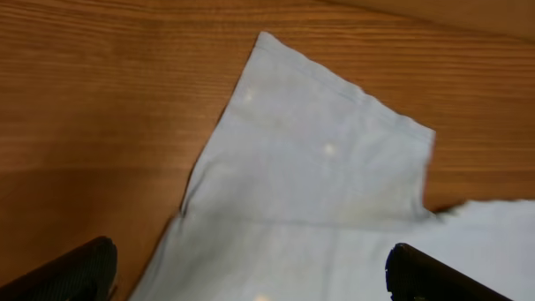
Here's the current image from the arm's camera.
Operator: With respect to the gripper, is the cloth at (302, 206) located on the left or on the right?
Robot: Should be right.
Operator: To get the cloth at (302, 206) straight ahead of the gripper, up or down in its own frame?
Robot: You'd move down.
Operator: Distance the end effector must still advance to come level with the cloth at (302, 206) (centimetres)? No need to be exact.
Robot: The cloth at (302, 206): 13 centimetres.
